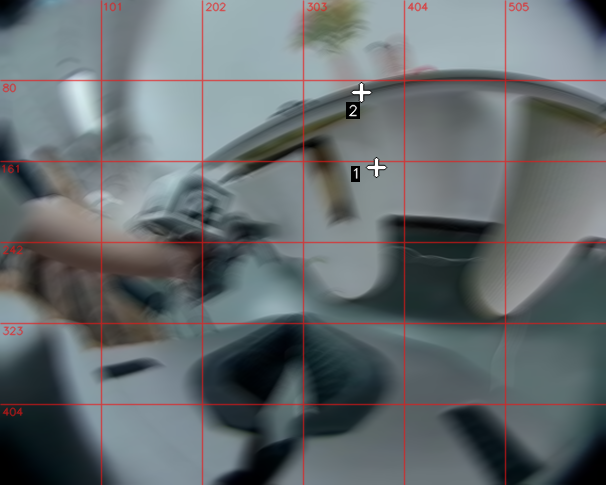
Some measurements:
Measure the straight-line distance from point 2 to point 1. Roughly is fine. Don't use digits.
twenty-seven centimetres
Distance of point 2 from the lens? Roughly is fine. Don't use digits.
thirteen centimetres
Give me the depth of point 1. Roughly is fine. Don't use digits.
thirty-seven centimetres
